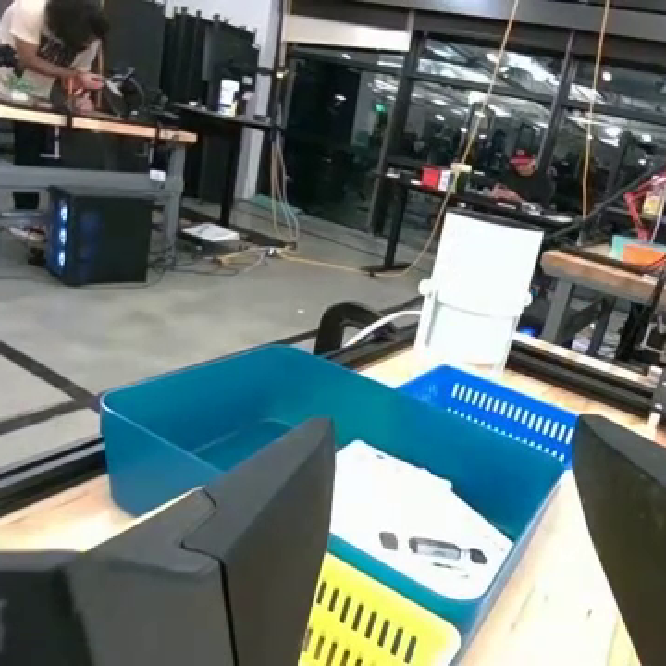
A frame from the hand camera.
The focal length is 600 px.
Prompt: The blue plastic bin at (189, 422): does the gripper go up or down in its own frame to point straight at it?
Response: down

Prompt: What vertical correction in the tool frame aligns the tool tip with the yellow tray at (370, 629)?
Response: 161 mm down

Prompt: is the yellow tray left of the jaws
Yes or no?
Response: yes

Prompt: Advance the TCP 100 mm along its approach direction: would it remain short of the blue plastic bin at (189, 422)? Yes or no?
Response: yes

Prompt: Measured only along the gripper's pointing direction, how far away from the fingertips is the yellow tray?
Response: 113 mm

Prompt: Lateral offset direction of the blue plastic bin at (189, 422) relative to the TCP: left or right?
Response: left

